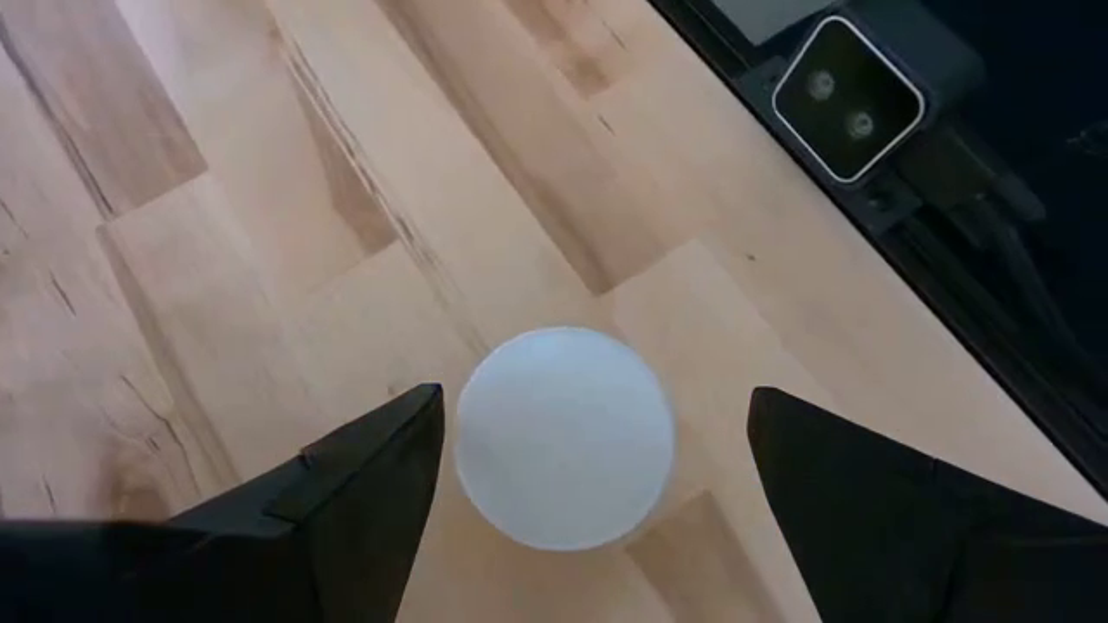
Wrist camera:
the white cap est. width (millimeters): 44
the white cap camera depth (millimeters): 109
